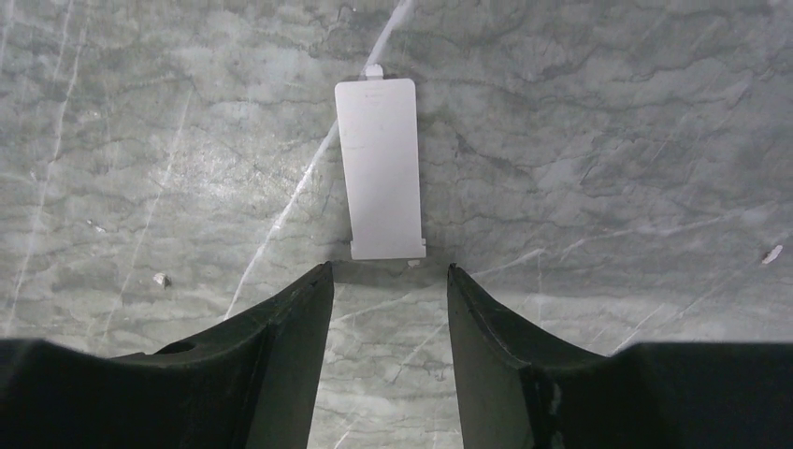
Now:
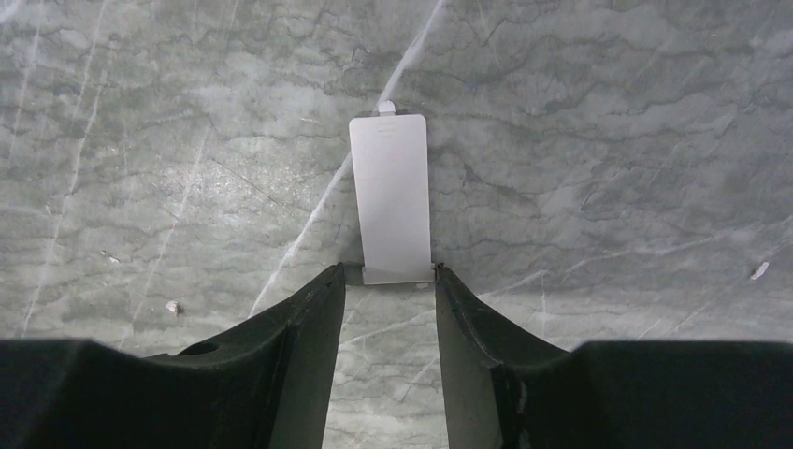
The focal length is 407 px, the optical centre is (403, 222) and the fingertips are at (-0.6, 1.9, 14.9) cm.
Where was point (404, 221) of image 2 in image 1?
[393, 193]
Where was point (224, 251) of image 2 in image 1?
[211, 222]
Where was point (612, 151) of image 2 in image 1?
[614, 121]
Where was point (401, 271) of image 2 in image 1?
[391, 247]
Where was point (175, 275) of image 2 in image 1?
[162, 246]
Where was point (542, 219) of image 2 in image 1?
[539, 194]
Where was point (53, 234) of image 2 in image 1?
[39, 201]
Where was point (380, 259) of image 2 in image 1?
[369, 234]
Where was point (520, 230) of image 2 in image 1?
[515, 205]
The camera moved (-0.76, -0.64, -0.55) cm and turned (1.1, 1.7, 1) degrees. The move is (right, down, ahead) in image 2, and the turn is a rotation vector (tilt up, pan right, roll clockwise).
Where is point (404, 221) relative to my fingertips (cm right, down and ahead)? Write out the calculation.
Same point in image 1: (393, 193)
Lens distortion: small
With the camera's turn undone = (393, 193) rotated by (-1.1, -1.7, -1) degrees = (380, 201)
Disparity in x = 380 - 404 = -24 px
Pixels from centre = 380 - 403 = -23 px
Depth = (focal length · move right - pixels from centre · move ahead) / disparity = (407 · (-0.76) - (-23) · (-0.55)) / (-24) = (-309.32 - 12.65) / (-24) = -321.97 / (-24) = 13.4 cm
Right of the camera = (x - centre x) · depth / focal length = (404 - 403) · 13.4 / 407 = 0.0 cm
Down from the camera = (y - centre y) · depth / focal length = (221 - 222) · 13.4 / 407 = 0.0 cm
Offset = (right, down, depth) - fingertips = (0.0, 0.0, 13.4) - (-0.6, 1.9, 14.9) = (0.6, -1.9, -1.5) cm
Between the fingers? no
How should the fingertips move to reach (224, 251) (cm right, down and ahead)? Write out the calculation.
Same point in image 1: (211, 222)
Lens distortion: small
With the camera's turn undone = (211, 222) rotated by (-1.1, -1.7, -1) degrees = (196, 233)
Disparity in x = 196 - 224 = -28 px
Pixels from centre = 196 - 403 = -207 px
Depth = (focal length · move right - pixels from centre · move ahead) / disparity = (407 · (-0.76) - (-207) · (-0.55)) / (-28) = (-309.32 - 113.85) / (-28) = -423.17 / (-28) = 15.1 cm
Right of the camera = (x - centre x) · depth / focal length = (224 - 403) · 15.1 / 407 = -6.6 cm
Down from the camera = (y - centre y) · depth / focal length = (251 - 222) · 15.1 / 407 = 1.1 cm
Offset = (right, down, depth) - fingertips = (-6.6, 1.1, 15.1) - (-0.6, 1.9, 14.9) = (-6.0, -0.8, 0.2) cm
Between the fingers? no
